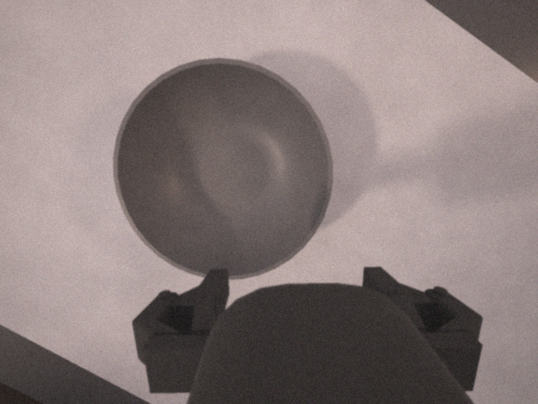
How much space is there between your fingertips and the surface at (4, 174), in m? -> 0.265
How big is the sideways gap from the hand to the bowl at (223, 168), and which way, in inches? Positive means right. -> -2.0
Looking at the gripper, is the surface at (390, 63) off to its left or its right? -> right
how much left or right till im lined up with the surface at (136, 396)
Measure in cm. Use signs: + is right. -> -14.8
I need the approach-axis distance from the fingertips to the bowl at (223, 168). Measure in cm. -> 9.7
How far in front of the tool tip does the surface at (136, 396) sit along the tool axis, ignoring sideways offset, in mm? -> 92
